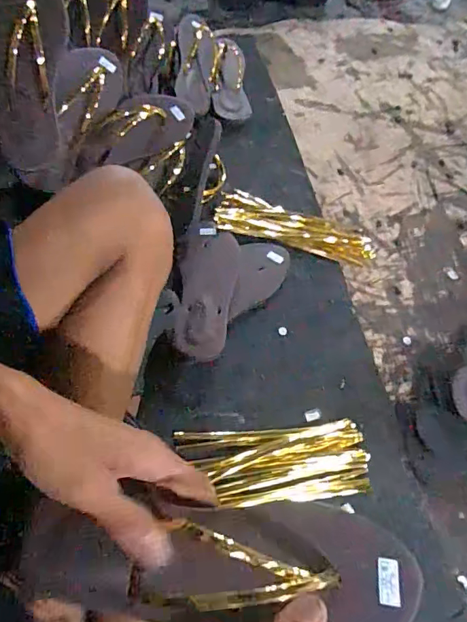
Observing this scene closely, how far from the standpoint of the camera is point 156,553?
0.283 meters

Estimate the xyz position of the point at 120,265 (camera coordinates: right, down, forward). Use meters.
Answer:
(-0.114, -0.045, 0.454)

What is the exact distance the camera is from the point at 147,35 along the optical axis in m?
0.832

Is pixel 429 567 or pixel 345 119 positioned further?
pixel 345 119

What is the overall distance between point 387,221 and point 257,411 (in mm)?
407

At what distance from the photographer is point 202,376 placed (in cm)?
59.3

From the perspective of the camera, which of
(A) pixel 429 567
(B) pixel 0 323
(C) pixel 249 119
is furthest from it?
(C) pixel 249 119

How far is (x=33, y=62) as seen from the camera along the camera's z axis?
1.775ft

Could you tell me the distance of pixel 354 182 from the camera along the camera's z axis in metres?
0.822

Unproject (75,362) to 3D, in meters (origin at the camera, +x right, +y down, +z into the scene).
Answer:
(-0.163, 0.053, 0.466)

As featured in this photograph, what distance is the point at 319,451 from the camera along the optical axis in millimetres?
575

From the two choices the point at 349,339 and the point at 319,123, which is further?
the point at 319,123

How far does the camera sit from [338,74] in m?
0.940

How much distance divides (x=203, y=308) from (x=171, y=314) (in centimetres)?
5.7

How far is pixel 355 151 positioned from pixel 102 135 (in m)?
0.469

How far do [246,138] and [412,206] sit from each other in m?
0.310

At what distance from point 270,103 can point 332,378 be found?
55.3 cm

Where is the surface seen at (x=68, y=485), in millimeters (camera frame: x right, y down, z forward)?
(-103, 108, 284)

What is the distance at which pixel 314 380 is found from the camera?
62.7 cm

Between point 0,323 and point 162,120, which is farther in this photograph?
point 162,120

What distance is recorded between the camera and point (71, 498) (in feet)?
0.930

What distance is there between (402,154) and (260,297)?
425mm

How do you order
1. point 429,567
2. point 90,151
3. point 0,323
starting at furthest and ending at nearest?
1. point 90,151
2. point 429,567
3. point 0,323
